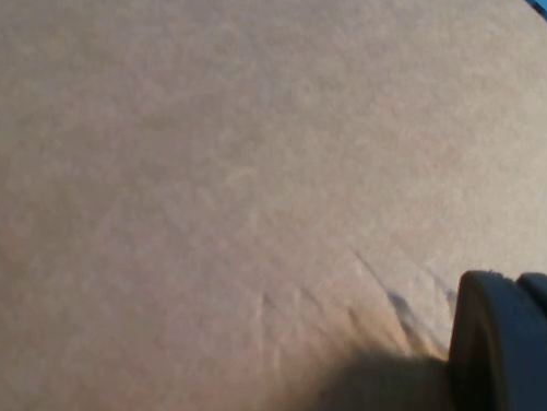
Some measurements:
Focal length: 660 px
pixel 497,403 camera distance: 8 centimeters
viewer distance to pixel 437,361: 12 centimeters
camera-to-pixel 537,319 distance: 10 centimeters
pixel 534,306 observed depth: 11 centimeters
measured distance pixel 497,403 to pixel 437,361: 4 centimeters
